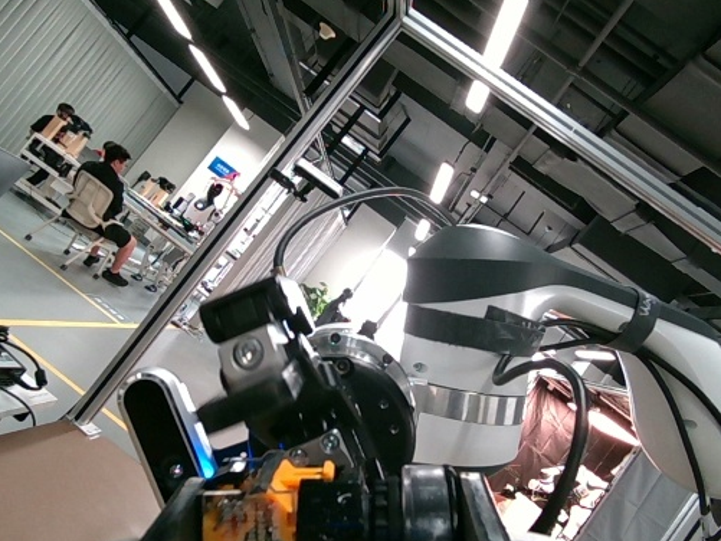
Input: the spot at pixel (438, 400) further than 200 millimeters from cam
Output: yes
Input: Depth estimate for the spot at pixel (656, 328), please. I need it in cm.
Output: 42.6 centimeters
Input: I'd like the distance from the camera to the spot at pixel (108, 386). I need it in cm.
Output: 118.5 centimeters
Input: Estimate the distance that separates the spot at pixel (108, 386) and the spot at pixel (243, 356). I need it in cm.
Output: 111.5 centimeters
